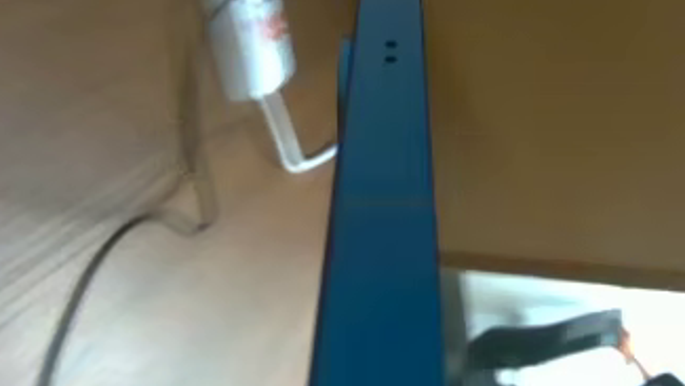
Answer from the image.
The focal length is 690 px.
lens-to-pixel x=211, y=290 distance (inches): 21.4
estimated 3D distance, pixel x=119, y=9 to pixel x=211, y=290 (inches): 8.6
pixel x=519, y=365 depth (from camera) (inches): 89.4
distance camera to pixel x=384, y=32 (inches): 5.0
pixel x=593, y=53 z distance from camera (inches): 32.4
d(pixel x=519, y=365, pixel x=384, y=32) (inches): 90.7
pixel x=601, y=41 range from camera (inches): 31.9
pixel x=119, y=9 camera distance (inches): 17.5
